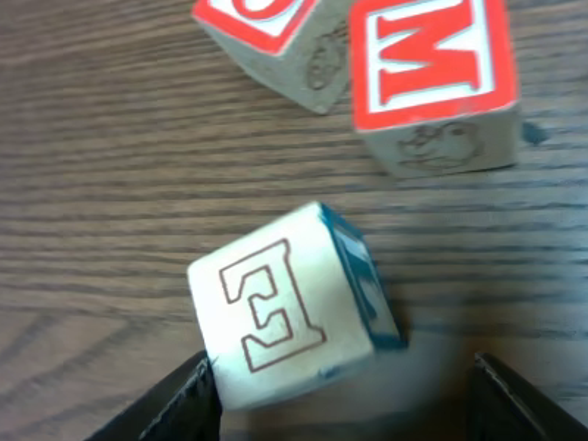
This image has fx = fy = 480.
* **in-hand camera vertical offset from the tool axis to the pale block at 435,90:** up: 2in
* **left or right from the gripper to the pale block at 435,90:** right
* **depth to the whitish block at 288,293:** 3in
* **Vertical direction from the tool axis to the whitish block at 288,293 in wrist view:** up
